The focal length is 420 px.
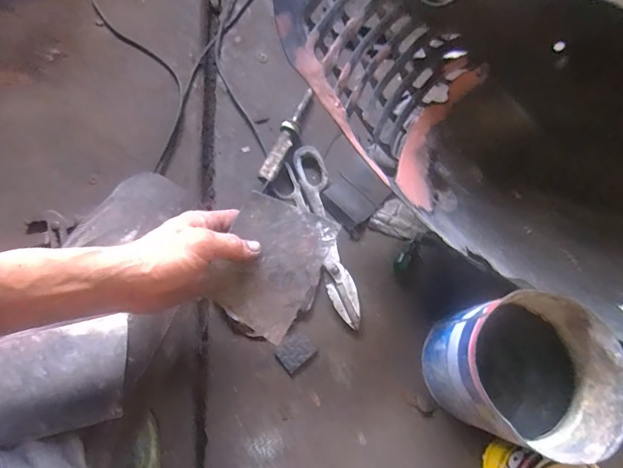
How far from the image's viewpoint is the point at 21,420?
34.7 centimetres

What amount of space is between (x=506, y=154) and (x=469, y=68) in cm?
15.3

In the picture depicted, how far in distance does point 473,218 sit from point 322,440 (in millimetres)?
389

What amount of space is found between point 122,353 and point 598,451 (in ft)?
1.550

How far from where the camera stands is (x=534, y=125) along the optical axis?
0.643 meters

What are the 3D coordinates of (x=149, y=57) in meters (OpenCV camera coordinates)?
(-0.278, -0.303, 0.722)

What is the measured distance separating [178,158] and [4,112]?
0.989ft

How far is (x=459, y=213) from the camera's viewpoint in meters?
0.615

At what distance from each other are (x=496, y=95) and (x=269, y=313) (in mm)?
500

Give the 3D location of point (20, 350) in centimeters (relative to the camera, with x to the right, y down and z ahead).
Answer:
(-25.4, 10.1, 36.7)

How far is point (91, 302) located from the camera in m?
0.316

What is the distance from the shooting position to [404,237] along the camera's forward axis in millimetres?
657

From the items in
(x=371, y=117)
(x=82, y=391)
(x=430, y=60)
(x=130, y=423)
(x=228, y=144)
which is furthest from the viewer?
(x=228, y=144)

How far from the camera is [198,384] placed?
22.85 inches

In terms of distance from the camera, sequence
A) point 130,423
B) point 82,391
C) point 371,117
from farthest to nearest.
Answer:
point 371,117 > point 130,423 > point 82,391

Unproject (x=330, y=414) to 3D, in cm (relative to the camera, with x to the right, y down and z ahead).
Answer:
(2.8, 25.7, 59.7)

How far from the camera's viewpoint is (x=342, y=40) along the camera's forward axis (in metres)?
0.491

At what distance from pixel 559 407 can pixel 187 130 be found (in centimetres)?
66.1

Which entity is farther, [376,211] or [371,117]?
[376,211]

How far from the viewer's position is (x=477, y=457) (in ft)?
1.939

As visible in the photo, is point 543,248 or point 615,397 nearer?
point 615,397

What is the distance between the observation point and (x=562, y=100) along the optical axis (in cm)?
61.3

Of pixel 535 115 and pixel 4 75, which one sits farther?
pixel 4 75
